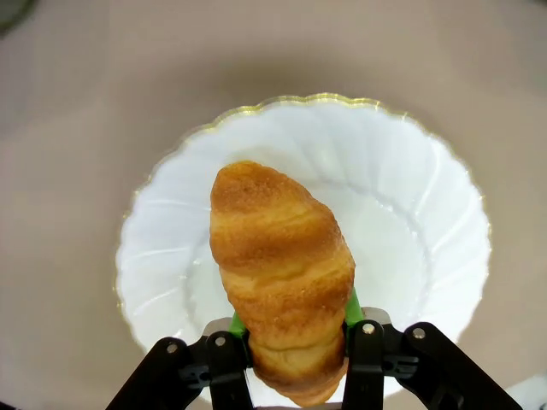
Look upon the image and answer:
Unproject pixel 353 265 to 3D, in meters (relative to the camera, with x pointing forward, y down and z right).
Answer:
(0.113, 0.021, 0.030)

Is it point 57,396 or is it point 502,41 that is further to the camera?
point 57,396

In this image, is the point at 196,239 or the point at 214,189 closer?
the point at 214,189

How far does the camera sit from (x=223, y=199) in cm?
10.6

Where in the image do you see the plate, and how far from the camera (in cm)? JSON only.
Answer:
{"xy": [426, 213], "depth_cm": 15.0}

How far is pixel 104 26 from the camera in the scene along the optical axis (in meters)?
0.12

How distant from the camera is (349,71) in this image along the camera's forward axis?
13.3 cm

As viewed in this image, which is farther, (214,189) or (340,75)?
(340,75)

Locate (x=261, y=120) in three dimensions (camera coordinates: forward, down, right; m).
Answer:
(0.127, -0.038, -0.005)

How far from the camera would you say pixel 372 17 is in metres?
0.12

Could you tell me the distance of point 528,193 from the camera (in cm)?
15.8

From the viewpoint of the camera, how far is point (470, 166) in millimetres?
151

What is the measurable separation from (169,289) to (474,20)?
22.7cm

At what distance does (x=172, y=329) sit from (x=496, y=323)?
0.25m

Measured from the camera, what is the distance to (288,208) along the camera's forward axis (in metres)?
0.10

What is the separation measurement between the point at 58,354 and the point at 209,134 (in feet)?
0.80

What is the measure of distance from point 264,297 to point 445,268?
0.12 meters

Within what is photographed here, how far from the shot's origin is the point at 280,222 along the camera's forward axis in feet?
0.34
